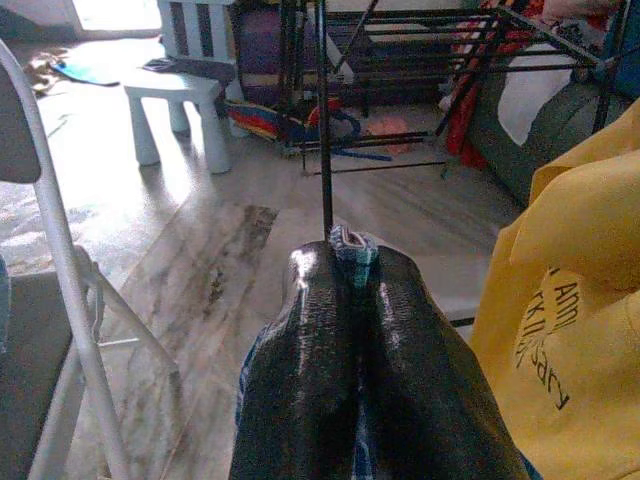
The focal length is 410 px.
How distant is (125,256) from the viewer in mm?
1004

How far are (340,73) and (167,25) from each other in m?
0.814

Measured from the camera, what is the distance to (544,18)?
104.8cm

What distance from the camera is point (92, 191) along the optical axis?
1.173 m

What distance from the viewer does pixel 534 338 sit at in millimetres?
289

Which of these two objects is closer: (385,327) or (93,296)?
(385,327)

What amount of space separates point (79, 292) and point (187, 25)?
1.055 meters

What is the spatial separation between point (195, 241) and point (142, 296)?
198mm

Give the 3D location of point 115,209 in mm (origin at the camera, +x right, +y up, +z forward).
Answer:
(-577, 82, 1124)

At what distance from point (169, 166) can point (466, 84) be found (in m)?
0.936

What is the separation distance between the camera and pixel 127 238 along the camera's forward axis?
3.442 ft

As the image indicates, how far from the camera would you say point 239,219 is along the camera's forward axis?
44.23 inches

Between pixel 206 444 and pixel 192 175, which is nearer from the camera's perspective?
pixel 206 444

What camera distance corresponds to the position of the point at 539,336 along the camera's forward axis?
0.283 meters

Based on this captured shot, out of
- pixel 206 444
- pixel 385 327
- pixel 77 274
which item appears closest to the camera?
pixel 385 327

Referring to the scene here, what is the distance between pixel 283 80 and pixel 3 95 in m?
0.824

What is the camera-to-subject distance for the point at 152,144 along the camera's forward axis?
4.072ft

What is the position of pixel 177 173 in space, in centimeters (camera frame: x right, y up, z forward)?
(-45.1, 20.2, 125.5)

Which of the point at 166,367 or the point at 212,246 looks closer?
the point at 166,367

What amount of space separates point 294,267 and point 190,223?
3.552 ft

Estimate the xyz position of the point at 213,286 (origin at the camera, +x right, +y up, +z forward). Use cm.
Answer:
(-25.9, -11.2, 95.7)

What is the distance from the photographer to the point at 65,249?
40.5 centimetres

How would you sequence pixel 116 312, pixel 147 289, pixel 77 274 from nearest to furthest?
pixel 77 274 < pixel 116 312 < pixel 147 289
